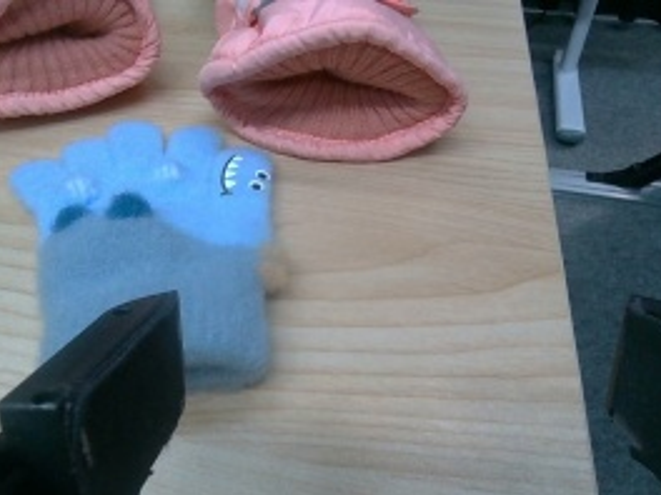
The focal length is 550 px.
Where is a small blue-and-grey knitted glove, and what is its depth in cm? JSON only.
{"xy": [151, 251], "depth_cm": 15.4}
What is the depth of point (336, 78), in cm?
20.5
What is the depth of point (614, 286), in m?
1.01
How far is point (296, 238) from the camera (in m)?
0.18
